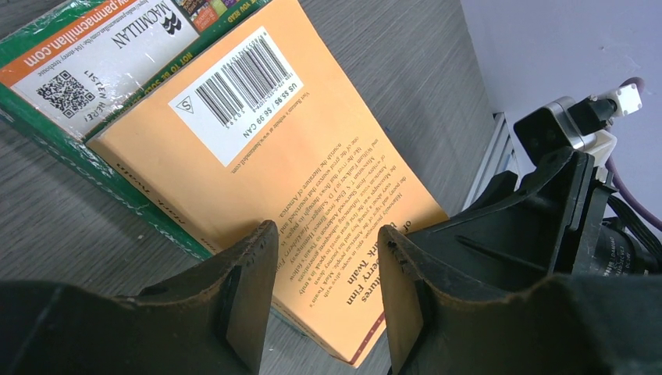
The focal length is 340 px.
Is my end effector aligned on the orange book at (251,144) inside 2.1cm?
(a) Yes
(b) No
(b) No
How much more forward travel do the fingers need to be level with the orange book at (251,144)?
(a) 1.1cm
(b) 5.2cm
(c) 2.4cm
(d) 11.2cm
(c) 2.4cm
